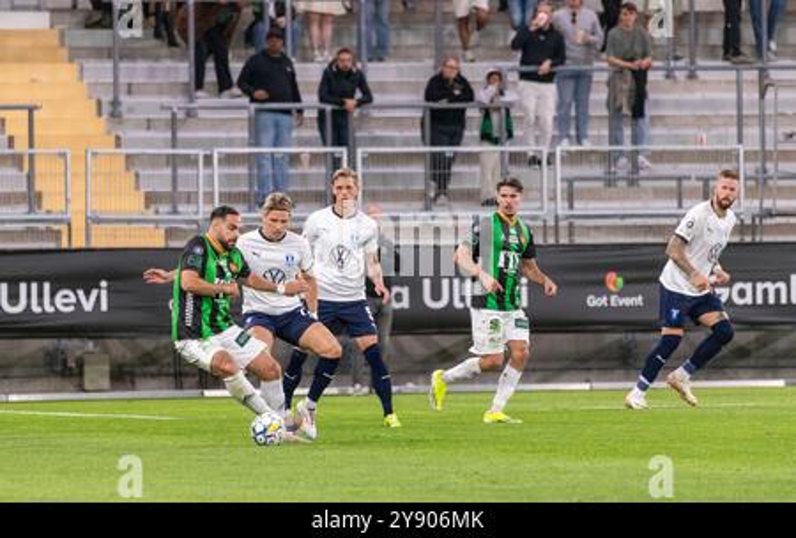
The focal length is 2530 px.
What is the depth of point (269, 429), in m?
20.812
